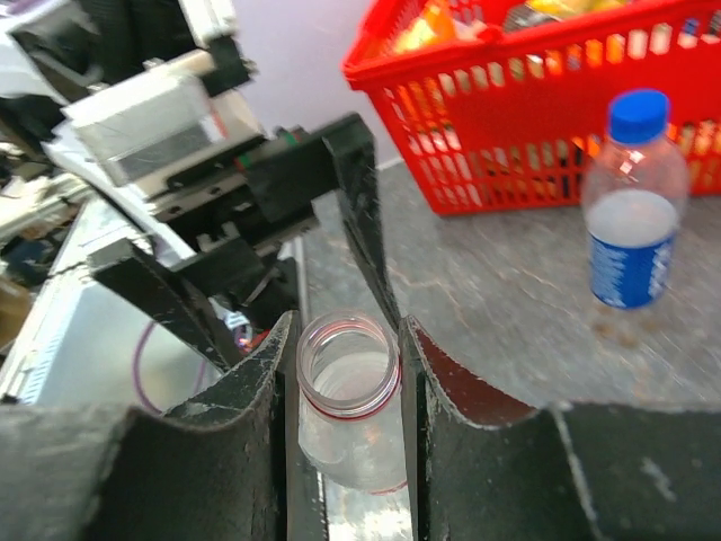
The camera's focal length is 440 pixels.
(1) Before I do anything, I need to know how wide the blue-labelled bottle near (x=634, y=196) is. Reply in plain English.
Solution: The blue-labelled bottle near (x=634, y=196) is roughly 65 millimetres across.
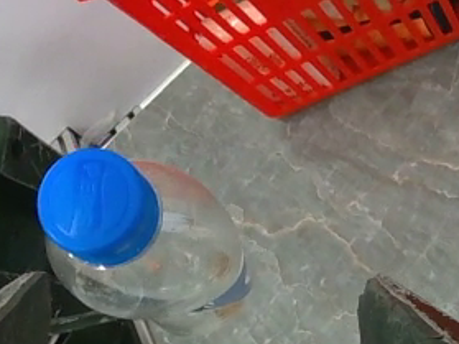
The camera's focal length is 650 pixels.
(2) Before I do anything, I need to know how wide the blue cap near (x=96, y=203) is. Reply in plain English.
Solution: The blue cap near (x=96, y=203) is roughly 33 millimetres across.
